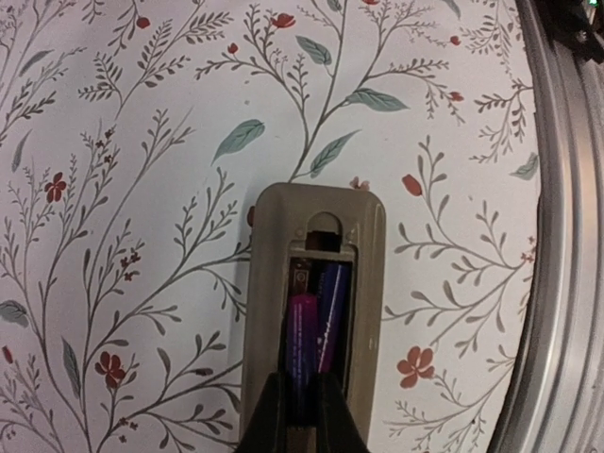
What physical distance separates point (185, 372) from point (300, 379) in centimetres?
5.5

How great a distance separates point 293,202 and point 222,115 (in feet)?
0.190

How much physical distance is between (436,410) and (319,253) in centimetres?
9.3

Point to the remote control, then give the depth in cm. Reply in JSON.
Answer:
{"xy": [321, 200], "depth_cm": 11.1}

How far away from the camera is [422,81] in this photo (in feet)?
0.485

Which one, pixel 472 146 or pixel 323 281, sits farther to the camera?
pixel 472 146

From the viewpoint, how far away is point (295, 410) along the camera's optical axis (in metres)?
0.084

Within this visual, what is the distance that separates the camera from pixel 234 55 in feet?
0.466

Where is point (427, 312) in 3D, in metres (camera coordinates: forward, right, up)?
(0.127, 0.055, -0.039)

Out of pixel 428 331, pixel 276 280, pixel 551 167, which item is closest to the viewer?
pixel 276 280

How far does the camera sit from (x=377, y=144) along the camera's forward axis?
0.139 metres

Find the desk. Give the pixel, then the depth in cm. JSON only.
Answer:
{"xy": [453, 142], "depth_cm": 14.3}

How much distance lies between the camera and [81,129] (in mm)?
130

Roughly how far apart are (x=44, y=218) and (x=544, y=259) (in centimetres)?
25.3

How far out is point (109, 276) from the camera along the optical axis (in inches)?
4.70

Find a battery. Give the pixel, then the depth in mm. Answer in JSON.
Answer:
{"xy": [302, 326], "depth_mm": 97}

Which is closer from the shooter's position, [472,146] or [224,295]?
[224,295]

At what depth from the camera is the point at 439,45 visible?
0.154 meters

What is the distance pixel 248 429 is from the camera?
6.2cm

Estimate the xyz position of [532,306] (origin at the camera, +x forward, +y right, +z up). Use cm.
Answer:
(13.2, 11.9, -4.3)
